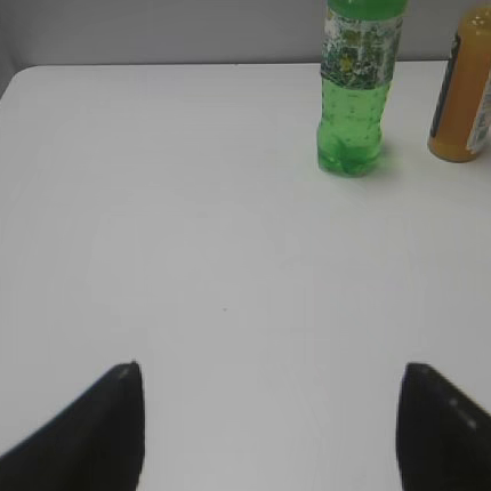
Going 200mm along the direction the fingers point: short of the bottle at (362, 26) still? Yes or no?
yes
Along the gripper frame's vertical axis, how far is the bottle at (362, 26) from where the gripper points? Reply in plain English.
Move the gripper 87mm up.
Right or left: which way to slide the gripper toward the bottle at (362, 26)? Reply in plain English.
Right, that's it.
